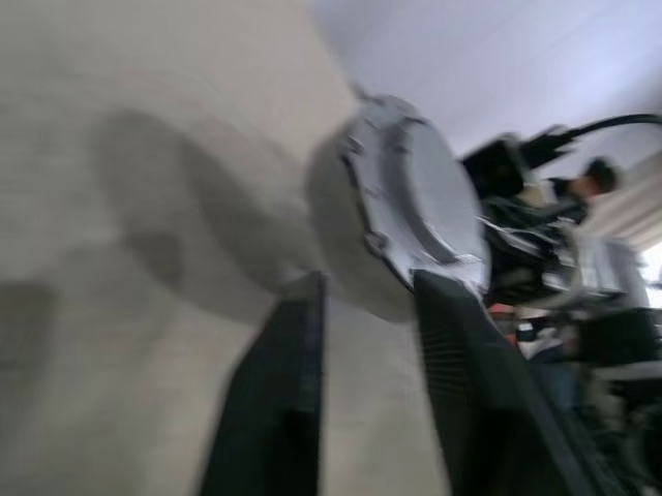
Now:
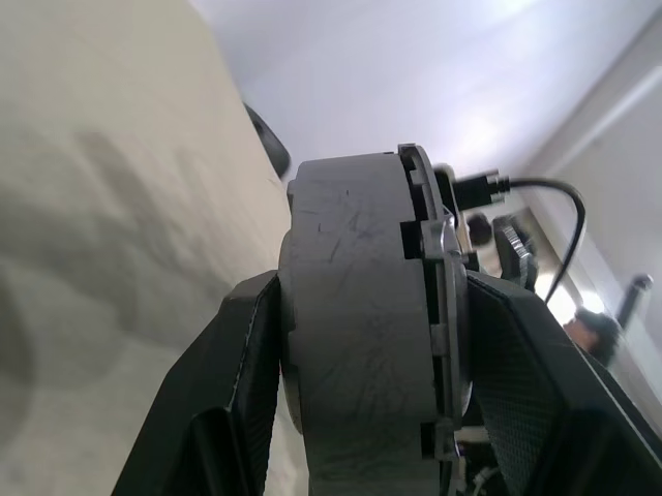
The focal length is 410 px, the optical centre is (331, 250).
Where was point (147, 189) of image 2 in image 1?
[299, 165]
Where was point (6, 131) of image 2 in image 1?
[204, 126]
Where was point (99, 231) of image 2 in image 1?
[274, 201]
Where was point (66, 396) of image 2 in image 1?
hidden
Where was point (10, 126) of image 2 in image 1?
[206, 121]
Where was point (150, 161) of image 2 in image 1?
[297, 140]
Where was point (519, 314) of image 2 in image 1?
on the gripper
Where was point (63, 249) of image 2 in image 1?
[254, 216]
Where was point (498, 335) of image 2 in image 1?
on the gripper
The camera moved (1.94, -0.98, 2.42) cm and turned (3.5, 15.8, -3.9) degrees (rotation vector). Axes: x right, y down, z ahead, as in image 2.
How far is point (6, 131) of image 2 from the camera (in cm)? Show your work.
Match in image 1: (204, 126)
Lens distortion: too large to triangulate
Estimated depth: about 18.0 cm
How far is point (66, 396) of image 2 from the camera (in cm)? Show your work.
Match in image 1: hidden, so can't triangulate
Estimated depth: about 14.6 cm
